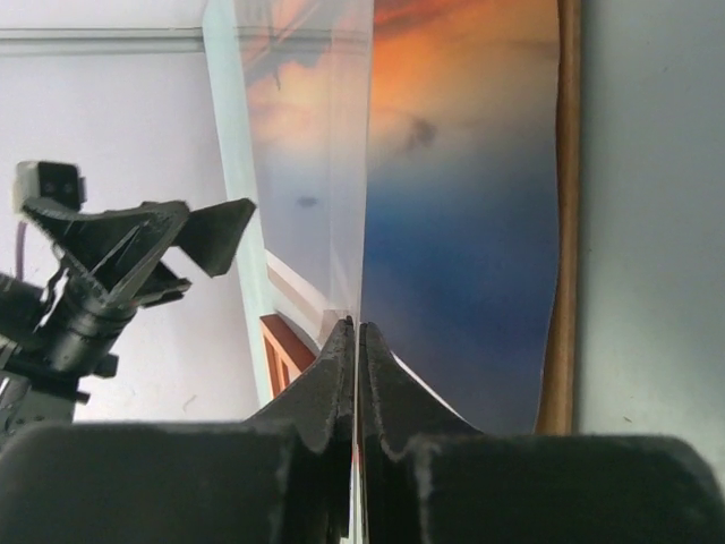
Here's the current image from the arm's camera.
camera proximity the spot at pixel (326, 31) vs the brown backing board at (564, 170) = the brown backing board at (564, 170)
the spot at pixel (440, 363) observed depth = 18.9 centimetres
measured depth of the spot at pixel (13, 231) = 73.1 centimetres
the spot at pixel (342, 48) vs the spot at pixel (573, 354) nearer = the spot at pixel (573, 354)
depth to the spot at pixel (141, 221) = 33.3 centimetres
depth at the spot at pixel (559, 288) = 12.6 centimetres
